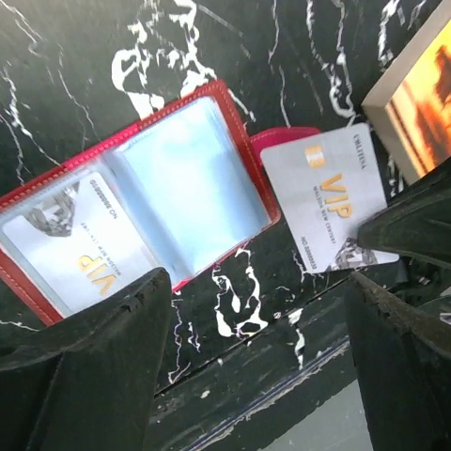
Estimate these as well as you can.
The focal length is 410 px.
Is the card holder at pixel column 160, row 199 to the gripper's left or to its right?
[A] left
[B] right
A
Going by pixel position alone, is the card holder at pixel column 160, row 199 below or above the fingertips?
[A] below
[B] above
B
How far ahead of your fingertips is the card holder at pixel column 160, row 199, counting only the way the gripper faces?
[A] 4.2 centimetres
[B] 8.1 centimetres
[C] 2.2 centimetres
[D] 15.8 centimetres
B
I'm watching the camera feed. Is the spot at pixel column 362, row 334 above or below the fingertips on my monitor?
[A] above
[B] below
B
